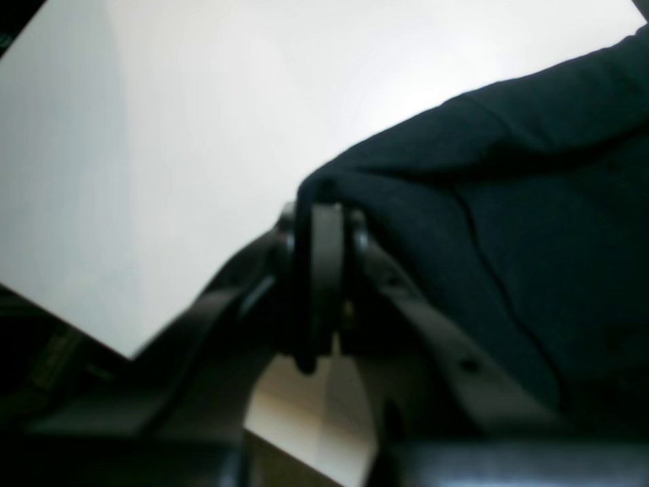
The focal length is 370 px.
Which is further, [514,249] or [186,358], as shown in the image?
[514,249]

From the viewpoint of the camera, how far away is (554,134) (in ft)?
0.633

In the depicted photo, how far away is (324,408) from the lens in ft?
0.596

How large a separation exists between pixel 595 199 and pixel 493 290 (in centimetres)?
7.8

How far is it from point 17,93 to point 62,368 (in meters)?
0.754

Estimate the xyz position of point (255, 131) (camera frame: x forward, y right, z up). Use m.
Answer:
(0.207, -0.039, 0.063)

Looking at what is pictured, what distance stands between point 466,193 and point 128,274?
0.591ft

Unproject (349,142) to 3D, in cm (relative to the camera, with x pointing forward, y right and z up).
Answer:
(20.9, 1.4, 5.7)

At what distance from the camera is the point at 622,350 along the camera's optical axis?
187 mm

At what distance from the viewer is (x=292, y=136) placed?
20.8 centimetres

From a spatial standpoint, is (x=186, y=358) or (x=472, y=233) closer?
(x=186, y=358)

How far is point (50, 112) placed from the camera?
0.202 m

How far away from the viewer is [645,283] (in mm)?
193

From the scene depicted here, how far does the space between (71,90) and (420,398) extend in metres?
0.243

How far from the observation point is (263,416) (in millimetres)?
179

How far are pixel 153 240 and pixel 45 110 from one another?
3.96 inches

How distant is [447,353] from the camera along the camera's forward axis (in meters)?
0.065

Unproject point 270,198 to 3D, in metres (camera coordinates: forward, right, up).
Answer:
(0.200, -0.030, 0.024)

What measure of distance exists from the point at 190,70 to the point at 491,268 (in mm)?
199

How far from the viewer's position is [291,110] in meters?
0.211
